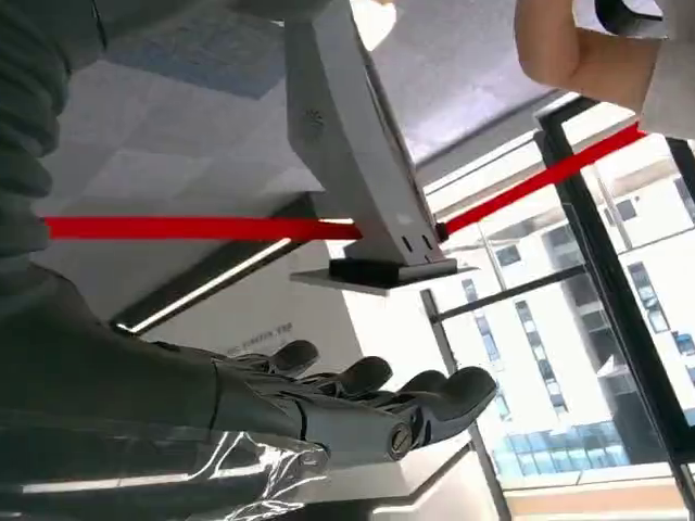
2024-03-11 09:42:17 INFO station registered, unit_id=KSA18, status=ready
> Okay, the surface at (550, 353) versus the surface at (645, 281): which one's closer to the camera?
the surface at (645, 281)
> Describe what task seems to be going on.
A robot hand seems to be held out near a grey metal post with red bands on either side, perhaps to reach for something, though the exact task is unclear.
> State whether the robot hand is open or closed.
Open, with fingers extended
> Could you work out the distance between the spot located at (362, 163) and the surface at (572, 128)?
2.74 metres
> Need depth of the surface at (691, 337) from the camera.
2.84 metres
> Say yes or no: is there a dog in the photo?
No, there is no dog in the photo.
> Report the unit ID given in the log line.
The unit ID is KSA18.
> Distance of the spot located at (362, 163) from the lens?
1.26 metres
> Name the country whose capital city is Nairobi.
Nairobi is the capital of Kenya.
